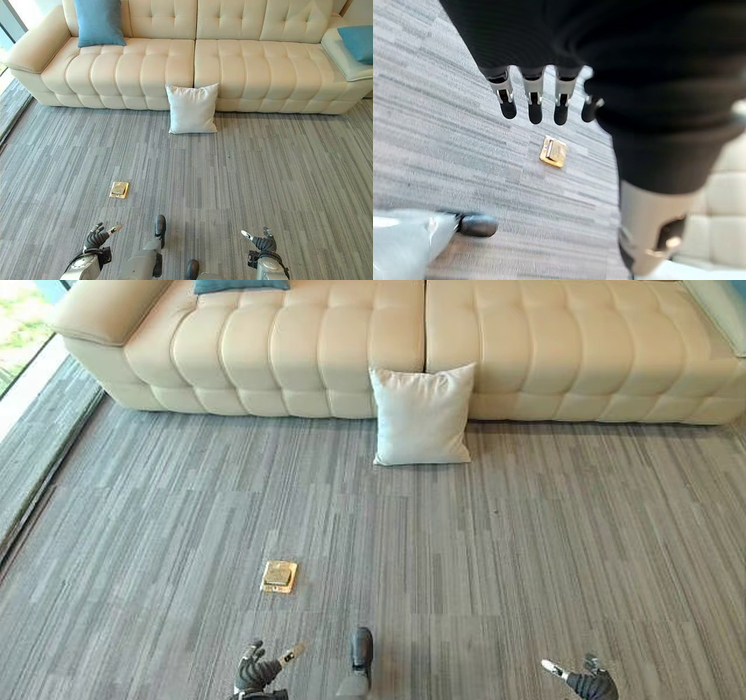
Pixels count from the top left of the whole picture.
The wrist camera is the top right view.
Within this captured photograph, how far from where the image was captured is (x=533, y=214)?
66.6 cm

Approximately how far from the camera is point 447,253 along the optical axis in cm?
52.1

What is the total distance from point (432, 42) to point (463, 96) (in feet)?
0.646

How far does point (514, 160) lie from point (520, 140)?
0.078 m

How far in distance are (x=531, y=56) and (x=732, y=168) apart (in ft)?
3.636

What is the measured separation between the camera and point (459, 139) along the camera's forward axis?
58.6cm

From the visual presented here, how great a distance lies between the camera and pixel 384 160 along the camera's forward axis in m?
0.488

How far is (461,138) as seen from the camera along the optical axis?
59.0cm

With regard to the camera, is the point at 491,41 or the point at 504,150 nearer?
the point at 491,41

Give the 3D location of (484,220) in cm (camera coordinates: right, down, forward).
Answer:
(-22.9, 20.0, 53.1)

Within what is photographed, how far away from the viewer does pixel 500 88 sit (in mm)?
137

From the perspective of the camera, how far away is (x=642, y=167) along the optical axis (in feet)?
0.164

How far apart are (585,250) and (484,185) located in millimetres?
471

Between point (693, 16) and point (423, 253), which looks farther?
point (423, 253)

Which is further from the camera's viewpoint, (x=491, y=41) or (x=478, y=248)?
(x=478, y=248)

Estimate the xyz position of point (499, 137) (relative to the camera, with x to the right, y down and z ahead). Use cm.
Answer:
(-22.8, -5.0, 65.2)

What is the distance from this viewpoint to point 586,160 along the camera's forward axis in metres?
0.821
